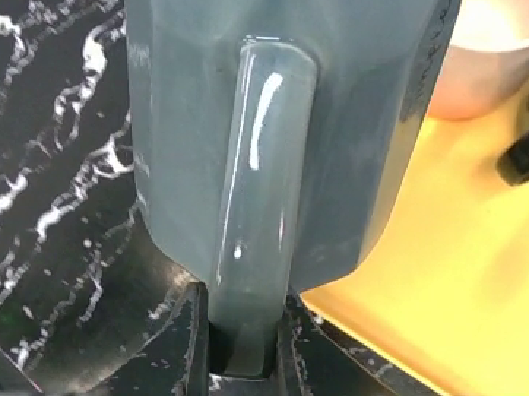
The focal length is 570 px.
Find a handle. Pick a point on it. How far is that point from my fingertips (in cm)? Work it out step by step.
Where the fingertips would meet: at (243, 298), depth ≈ 14.9 cm
Handle: at (278, 75), depth ≈ 10.7 cm
Forward = object depth - fingertip depth = 10.7 - 14.9 = -4.2 cm
Right of the fingertips ≈ 0.7 cm
Down from the fingertips ≈ -4.7 cm
Straight-line distance = sqrt(forward^2 + right^2 + down^2) = sqrt((-4.2)^2 + 0.7^2 + (-4.7)^2) = 6.3 cm
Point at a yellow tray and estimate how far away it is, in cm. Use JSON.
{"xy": [488, 276], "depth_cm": 31.3}
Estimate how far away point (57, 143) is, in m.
0.370
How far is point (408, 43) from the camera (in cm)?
11.7
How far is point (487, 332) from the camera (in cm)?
30.6
